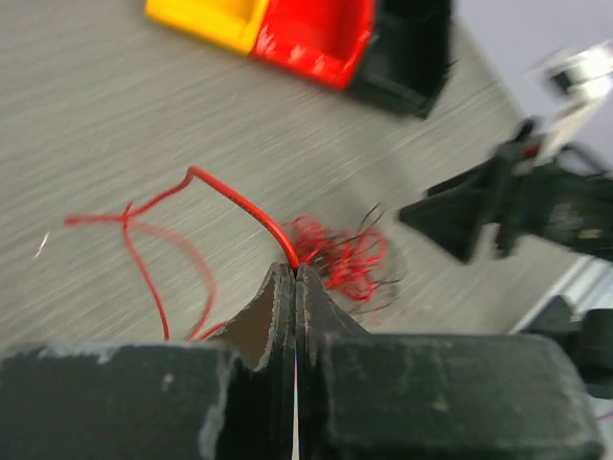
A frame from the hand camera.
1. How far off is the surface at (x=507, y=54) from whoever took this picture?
0.664 meters
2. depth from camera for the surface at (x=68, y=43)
0.426 meters
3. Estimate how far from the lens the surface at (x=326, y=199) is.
0.494 meters
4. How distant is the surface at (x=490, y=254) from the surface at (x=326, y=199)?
0.250 meters
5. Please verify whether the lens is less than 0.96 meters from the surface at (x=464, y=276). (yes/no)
yes
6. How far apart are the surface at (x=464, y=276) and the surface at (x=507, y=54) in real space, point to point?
0.388 meters
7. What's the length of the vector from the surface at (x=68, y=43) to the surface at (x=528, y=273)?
0.645 meters
